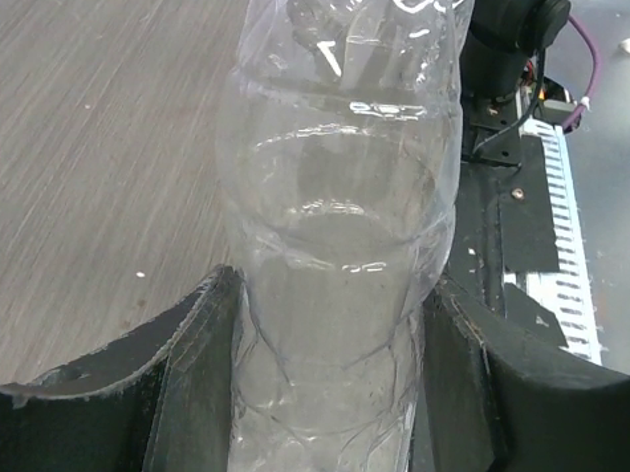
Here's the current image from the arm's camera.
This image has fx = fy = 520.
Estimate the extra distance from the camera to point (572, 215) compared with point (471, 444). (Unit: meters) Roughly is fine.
0.34 m.
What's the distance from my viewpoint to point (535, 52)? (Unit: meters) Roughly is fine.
0.40 m.
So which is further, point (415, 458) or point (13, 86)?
Point (13, 86).
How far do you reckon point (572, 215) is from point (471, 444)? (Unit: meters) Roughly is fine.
0.39 m.
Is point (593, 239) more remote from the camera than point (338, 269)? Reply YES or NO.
YES.
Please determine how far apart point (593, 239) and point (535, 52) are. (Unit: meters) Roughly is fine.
0.16 m.
